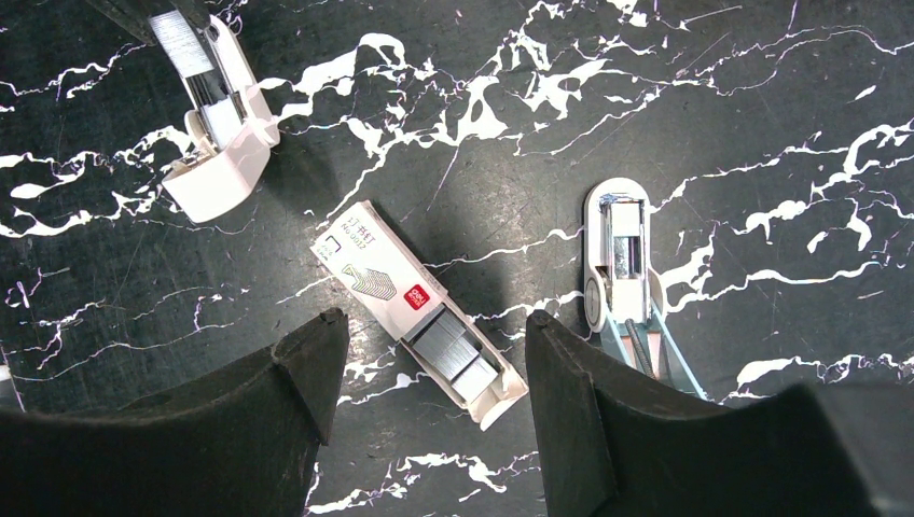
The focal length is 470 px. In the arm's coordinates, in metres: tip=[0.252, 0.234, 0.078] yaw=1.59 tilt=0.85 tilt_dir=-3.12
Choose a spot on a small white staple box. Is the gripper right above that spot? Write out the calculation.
Small white staple box: at (360, 250)
Spot straight below the gripper: (437, 302)
Gap right in the picture ≈ -0.031 m
Gap up in the picture ≈ 0.023 m
Picture right, in the arm's axes = (cos(yaw), sin(yaw)) = (cos(1.59), sin(1.59)) = (-0.019, 1.000)
Picture up, in the arm's axes = (-sin(yaw), cos(yaw)) = (-1.000, -0.019)
Move = gap right × picture right + gap up × picture up = -0.031 × (-0.019, 1.000) + 0.023 × (-1.000, -0.019) = (-0.022, -0.031) m
Goal = tip + move = (0.252, 0.234) + (-0.022, -0.031) = (0.230, 0.203) m
Length of the move = √((-0.022)² + (-0.031)²) = 0.038 m
Lined up (within 0.02 m)? 0.038 ≥ 0.02, so no
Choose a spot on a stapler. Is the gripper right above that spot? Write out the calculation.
Stapler: at (230, 123)
Spot straight below the gripper: (437, 302)
Gap right in the picture ≈ -0.083 m
Gap up in the picture ≈ 0.075 m
Picture right, in the arm's axes = (cos(yaw), sin(yaw)) = (cos(1.59), sin(1.59)) = (-0.019, 1.000)
Picture up, in the arm's axes = (-sin(yaw), cos(yaw)) = (-1.000, -0.019)
Move = gap right × picture right + gap up × picture up = -0.083 × (-0.019, 1.000) + 0.075 × (-1.000, -0.019) = (-0.073, -0.084) m
Goal = tip + move = (0.252, 0.234) + (-0.073, -0.084) = (0.179, 0.150) m
Length of the move = √((-0.073)² + (-0.084)²) = 0.111 m
Lined up (within 0.02 m)? 0.111 ≥ 0.02, so no
